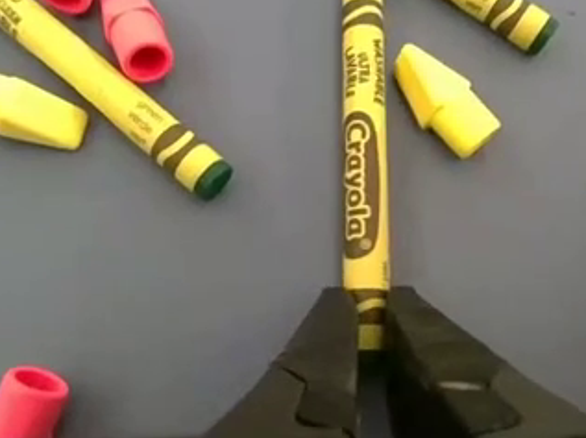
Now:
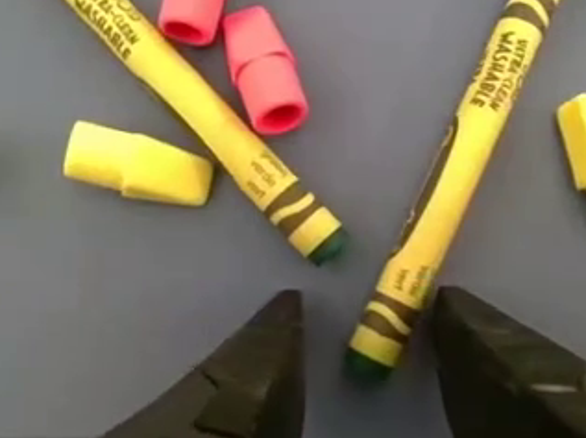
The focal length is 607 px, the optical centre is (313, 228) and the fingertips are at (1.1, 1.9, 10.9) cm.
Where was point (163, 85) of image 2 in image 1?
[43, 49]
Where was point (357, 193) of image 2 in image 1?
[234, 136]
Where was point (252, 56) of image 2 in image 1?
[121, 10]
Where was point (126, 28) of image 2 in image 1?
[9, 10]
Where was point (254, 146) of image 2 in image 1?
[132, 95]
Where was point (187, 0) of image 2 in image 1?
out of view
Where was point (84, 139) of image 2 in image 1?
out of view
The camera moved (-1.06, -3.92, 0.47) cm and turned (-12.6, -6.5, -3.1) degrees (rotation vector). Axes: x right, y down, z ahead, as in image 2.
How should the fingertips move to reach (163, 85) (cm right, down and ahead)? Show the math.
Same point in image 1: (43, 49)
Lens distortion: small
With the camera's turn undone = (43, 49) rotated by (12.6, 6.5, 3.1) degrees = (115, -111)
Shift in y = -111 - 85 = -196 px
Pixels from centre = -111 - 228 = -339 px
Depth = (focal length * move down - pixels from centre * move ahead) / shift = (607 * (-3.92) - (-339) * 0.47) / (-196) = (-2379.44 - (-159.33)) / (-196) = -2220.11 / (-196) = 11.3 cm
Right of the camera = (x - centre x) * depth / focal length = (163 - 313) * 11.3 / 607 = -2.8 cm
Down from the camera = (y - centre y) * depth / focal length = (85 - 228) * 11.3 / 607 = -2.7 cm
From the fingertips = (right, down, depth) - fingertips = (-2.8, -2.7, 11.3) - (1.1, 1.9, 10.9) = (-3.9, -4.6, 0.4) cm
Is that point where the fingertips would close? no
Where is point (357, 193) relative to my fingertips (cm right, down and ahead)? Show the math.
Same point in image 1: (234, 136)
Lens distortion: small
With the camera's turn undone = (234, 136) rotated by (12.6, 6.5, 3.1) degrees = (310, -9)
Shift in y = -9 - 193 = -202 px
Pixels from centre = -9 - 228 = -237 px
Depth = (focal length * move down - pixels from centre * move ahead) / shift = (607 * (-3.92) - (-237) * 0.47) / (-202) = (-2379.44 - (-111.39)) / (-202) = -2268.05 / (-202) = 11.2 cm
Right of the camera = (x - centre x) * depth / focal length = (357 - 313) * 11.2 / 607 = 0.8 cm
Down from the camera = (y - centre y) * depth / focal length = (193 - 228) * 11.2 / 607 = -0.6 cm
From the fingertips = (right, down, depth) - fingertips = (0.8, -0.6, 11.2) - (1.1, 1.9, 10.9) = (-0.3, -2.5, 0.3) cm
Is that point where the fingertips would close? no
